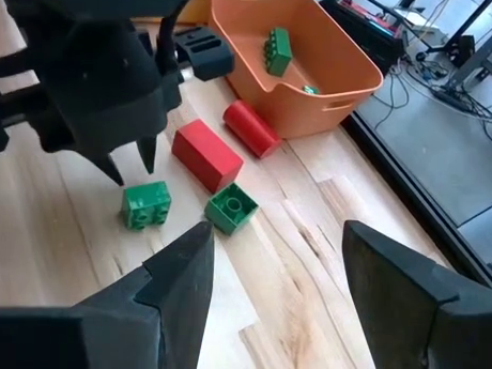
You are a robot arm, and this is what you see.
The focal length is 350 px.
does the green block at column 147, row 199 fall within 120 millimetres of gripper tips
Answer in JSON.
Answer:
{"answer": false}
